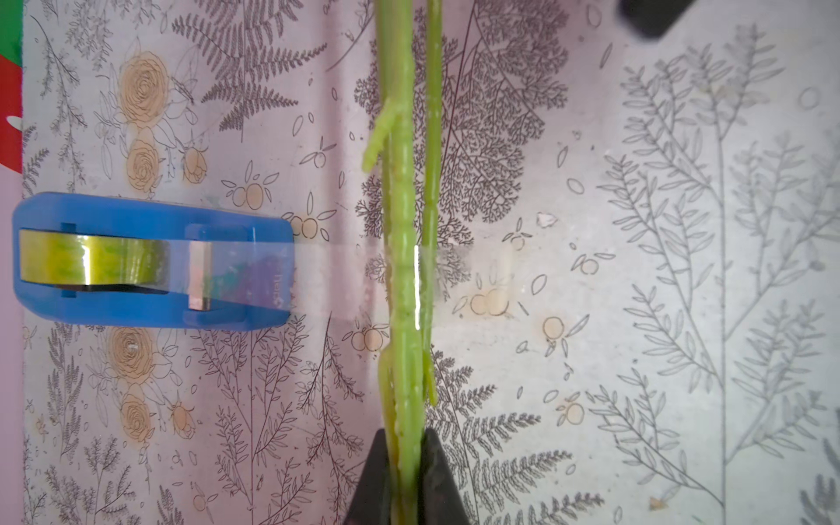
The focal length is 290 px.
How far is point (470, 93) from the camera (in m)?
0.121
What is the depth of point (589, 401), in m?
0.115
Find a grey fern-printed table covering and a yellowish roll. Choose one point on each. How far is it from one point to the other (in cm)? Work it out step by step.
Grey fern-printed table covering: at (637, 354), depth ≈ 11.1 cm
Yellowish roll: at (71, 259), depth ≈ 11.0 cm
Gap across the image ≈ 21.5 cm
Depth gap = 11.1 - 11.0 = 0.1 cm
Distance = √(gap across the image² + depth gap²) = √(21.5² + 0.1²) = 21.5 cm
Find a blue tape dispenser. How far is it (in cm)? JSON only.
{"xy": [115, 261], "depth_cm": 11.7}
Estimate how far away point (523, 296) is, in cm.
12.0
